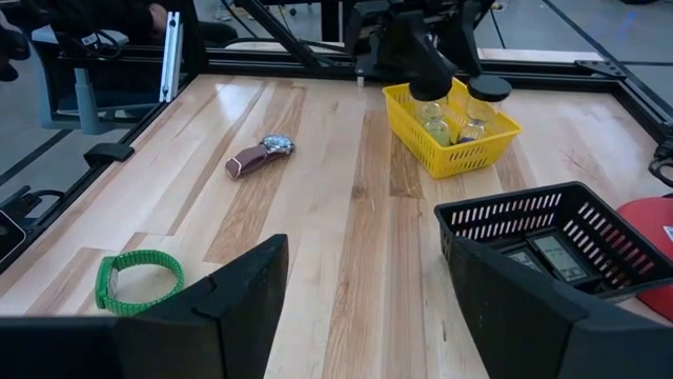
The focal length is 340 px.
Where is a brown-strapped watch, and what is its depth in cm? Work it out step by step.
Pixel: (274, 147)
Edges: (226, 169), (289, 140)
Size in pixels = sqrt((289 - 226)^2 + (169 - 140)^2) = 69 px
Physical size ≈ 8.8 cm
Distance from the camera = focal length * physical size / size in pixels = 340 * 8.8 / 69 = 43.4 cm
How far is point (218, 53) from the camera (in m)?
0.66
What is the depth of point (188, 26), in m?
0.58
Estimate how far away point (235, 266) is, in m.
0.08
